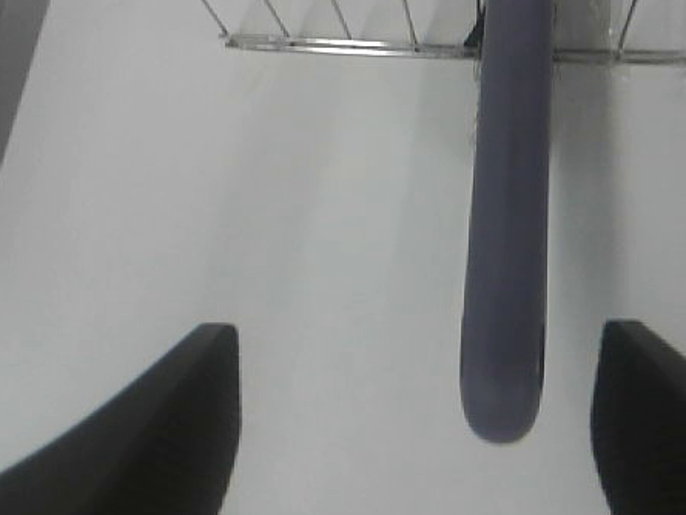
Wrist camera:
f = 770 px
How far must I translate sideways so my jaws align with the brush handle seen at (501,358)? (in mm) Something like 31 mm to the right.
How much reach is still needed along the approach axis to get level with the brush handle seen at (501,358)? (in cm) 11.3 cm forward.
